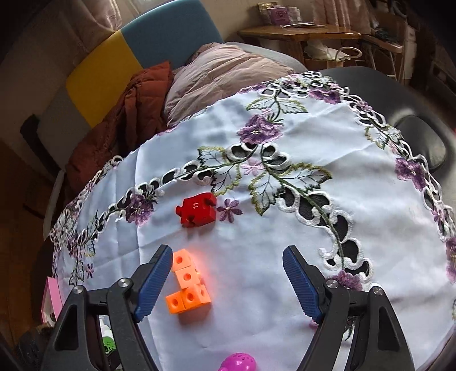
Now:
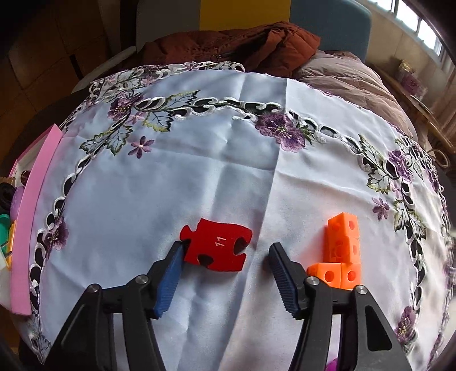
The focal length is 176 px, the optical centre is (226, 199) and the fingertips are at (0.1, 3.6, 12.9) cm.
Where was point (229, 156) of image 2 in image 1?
[120, 252]
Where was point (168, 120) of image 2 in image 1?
[92, 245]
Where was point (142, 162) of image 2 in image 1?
[94, 279]
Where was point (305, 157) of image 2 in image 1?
[154, 220]
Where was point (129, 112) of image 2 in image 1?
[77, 249]
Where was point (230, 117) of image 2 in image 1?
[114, 222]
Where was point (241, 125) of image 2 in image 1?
[120, 224]
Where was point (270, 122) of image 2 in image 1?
[131, 208]
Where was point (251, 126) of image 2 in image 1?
[124, 220]
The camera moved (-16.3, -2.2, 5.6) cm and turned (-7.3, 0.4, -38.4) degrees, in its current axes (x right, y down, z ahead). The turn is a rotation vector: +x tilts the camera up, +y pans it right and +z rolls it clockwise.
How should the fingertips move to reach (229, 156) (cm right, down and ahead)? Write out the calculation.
Match in image 1: (120, 252)
Lens distortion: too large to triangulate
Depth by eye ≈ 15.6 cm
Right of the camera = (x - centre x) × depth / focal length = (229 - 226) × 15.6 / 176 = 0.3 cm
Down from the camera = (y - centre y) × depth / focal length = (156 - 199) × 15.6 / 176 = -3.8 cm
From the fingertips = (right, down, depth) - fingertips = (0.3, -3.8, 15.6) - (0.1, 3.6, 12.9) = (0.2, -7.4, 2.7) cm
If I closed now, would that point be between the fingertips? no
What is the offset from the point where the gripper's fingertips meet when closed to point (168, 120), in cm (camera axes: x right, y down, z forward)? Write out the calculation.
Match in image 1: (92, 245)
Lens distortion: too large to triangulate
Depth by eye ≈ 17.9 cm
Right of the camera ≈ -6.7 cm
Down from the camera ≈ -9.2 cm
From the fingertips = (right, down, depth) - fingertips = (-6.7, -9.2, 17.9) - (0.1, 3.6, 12.9) = (-6.8, -12.8, 5.0) cm
If I closed now, would that point be between the fingertips? no
